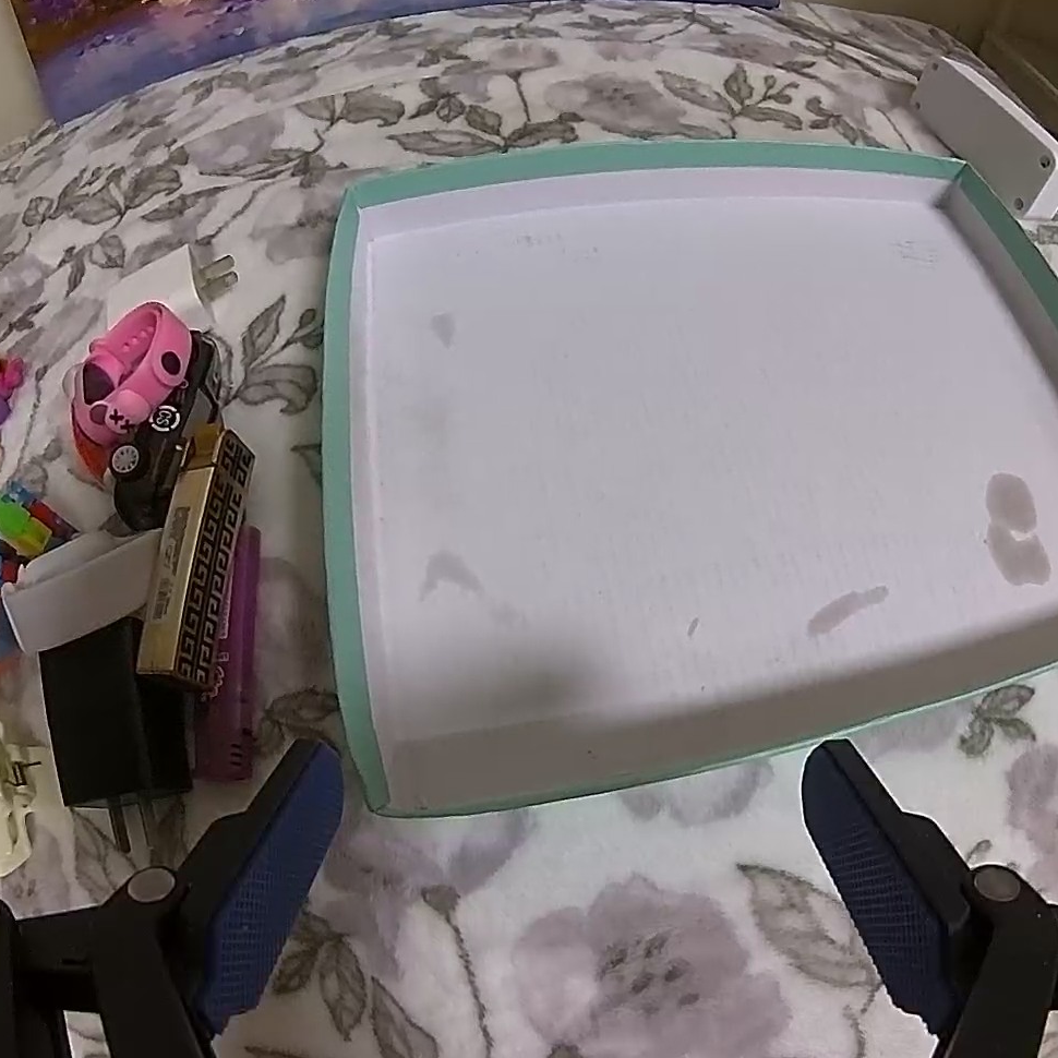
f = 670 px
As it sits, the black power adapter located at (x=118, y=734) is thirty millimetres tall.
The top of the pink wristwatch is forty-nine millimetres above the table.
